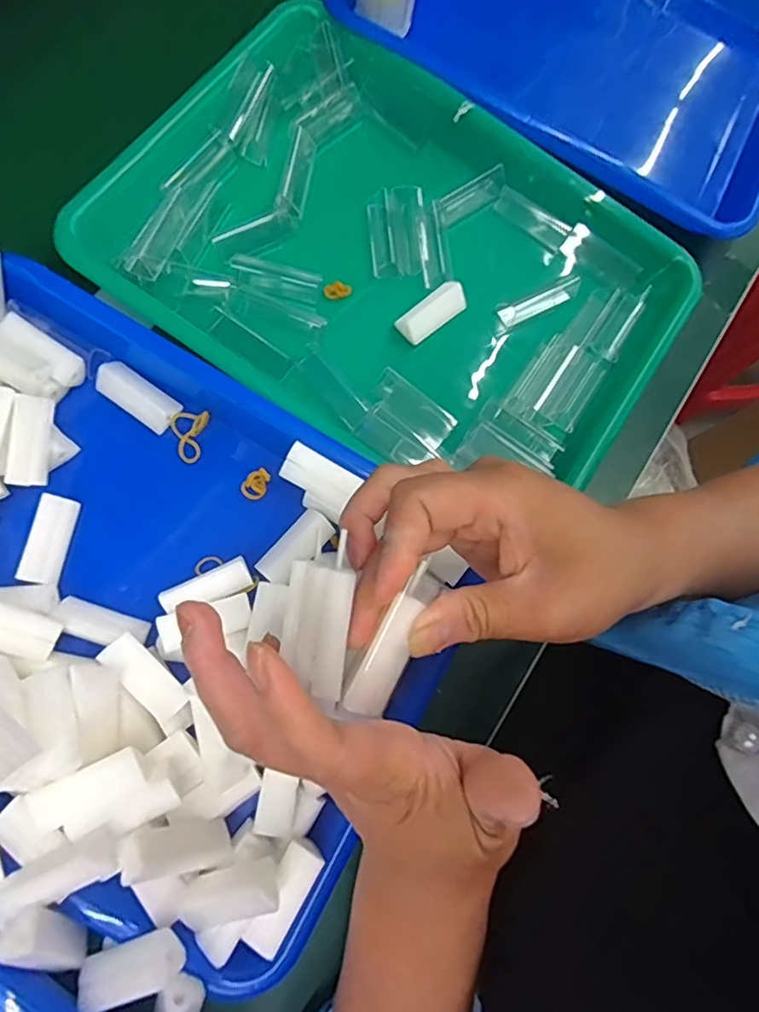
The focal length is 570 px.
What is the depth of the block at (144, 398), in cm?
32.3
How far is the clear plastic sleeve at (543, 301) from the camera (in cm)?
37.7
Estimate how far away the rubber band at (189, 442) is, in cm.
32.5
